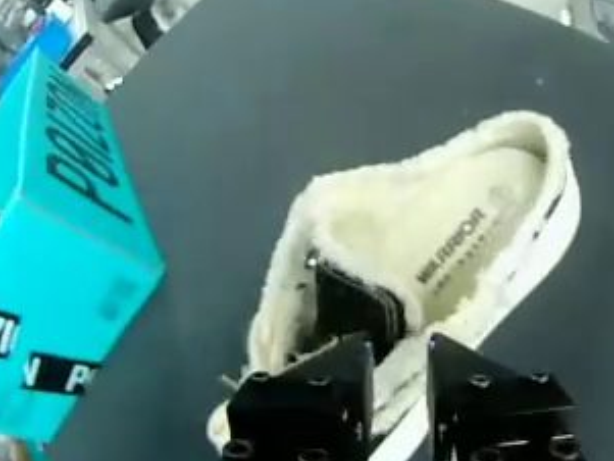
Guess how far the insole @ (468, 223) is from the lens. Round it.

That's 9 in.

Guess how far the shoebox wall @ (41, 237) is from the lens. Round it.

That's 11 in.

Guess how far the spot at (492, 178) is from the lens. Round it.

That's 9 in.

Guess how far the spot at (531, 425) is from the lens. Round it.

That's 3 in.

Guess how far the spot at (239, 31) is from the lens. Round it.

That's 19 in.

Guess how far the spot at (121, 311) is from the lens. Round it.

That's 14 in.

